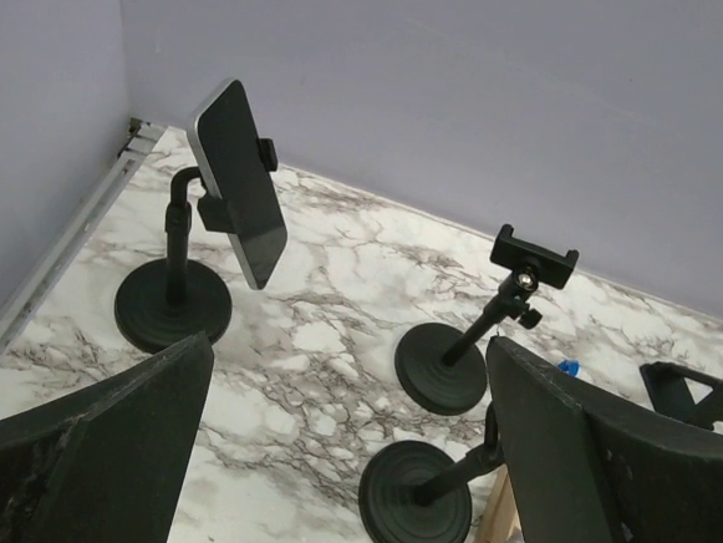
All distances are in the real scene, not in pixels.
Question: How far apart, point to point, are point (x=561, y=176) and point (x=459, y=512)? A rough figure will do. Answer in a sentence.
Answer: The 3D distance between point (x=561, y=176) and point (x=459, y=512) comes to 44 cm.

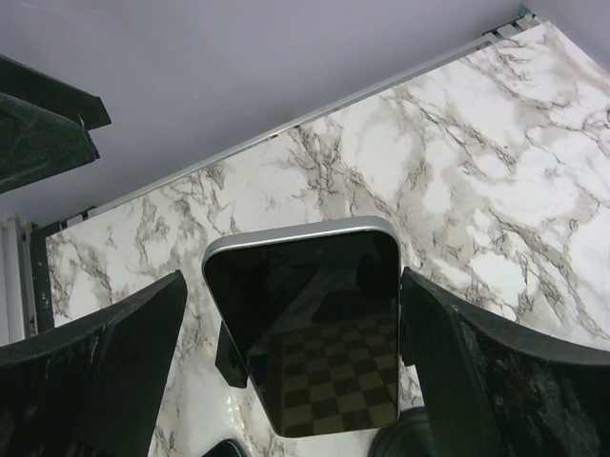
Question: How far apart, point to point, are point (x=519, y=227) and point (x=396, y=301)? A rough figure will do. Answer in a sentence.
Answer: The 3D distance between point (x=519, y=227) and point (x=396, y=301) comes to 30 cm.

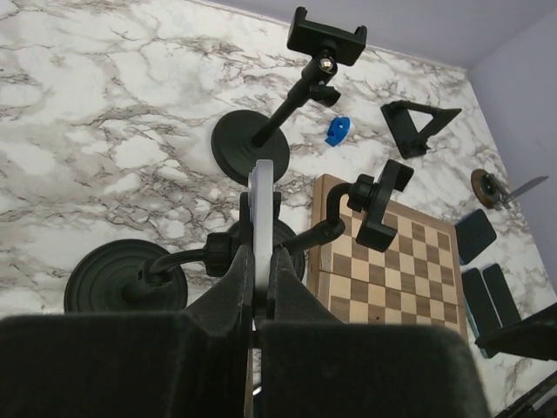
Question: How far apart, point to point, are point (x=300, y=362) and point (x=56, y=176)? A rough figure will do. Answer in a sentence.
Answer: The 3D distance between point (x=300, y=362) and point (x=56, y=176) comes to 39 cm.

